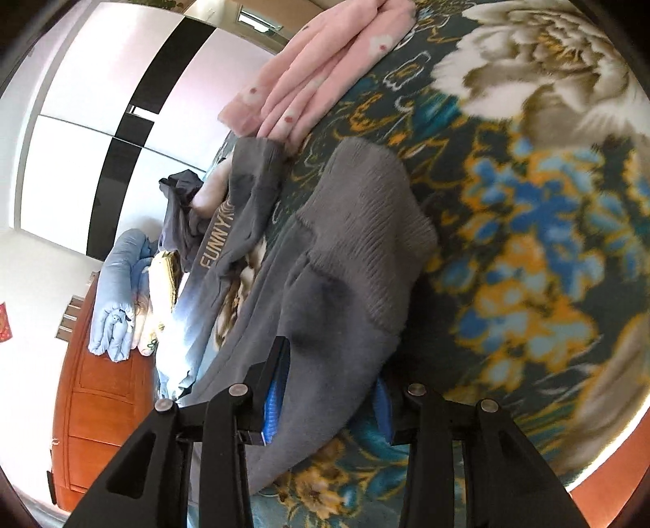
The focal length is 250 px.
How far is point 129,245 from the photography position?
1138 millimetres

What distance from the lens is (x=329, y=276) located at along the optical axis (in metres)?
0.10

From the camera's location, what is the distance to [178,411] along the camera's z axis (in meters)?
0.07

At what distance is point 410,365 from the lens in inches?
3.92

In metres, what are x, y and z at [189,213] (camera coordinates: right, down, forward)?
(-0.302, -0.146, 0.492)

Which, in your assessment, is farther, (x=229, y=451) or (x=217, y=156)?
(x=217, y=156)

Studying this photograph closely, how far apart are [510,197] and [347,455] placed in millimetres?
148

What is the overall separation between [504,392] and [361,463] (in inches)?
3.11

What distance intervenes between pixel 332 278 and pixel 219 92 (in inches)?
73.99

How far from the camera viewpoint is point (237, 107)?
0.748 ft

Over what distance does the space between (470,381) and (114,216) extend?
87.66 inches

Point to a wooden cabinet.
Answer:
(101, 406)

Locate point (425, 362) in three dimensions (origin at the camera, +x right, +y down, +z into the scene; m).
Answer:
(0.043, 0.035, 0.095)

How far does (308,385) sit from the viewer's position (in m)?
0.11

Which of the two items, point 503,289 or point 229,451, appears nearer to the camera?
point 229,451

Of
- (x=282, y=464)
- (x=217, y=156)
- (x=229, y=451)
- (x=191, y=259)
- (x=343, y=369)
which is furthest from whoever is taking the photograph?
(x=217, y=156)

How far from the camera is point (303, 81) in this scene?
21.6 centimetres

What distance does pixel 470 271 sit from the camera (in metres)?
0.09
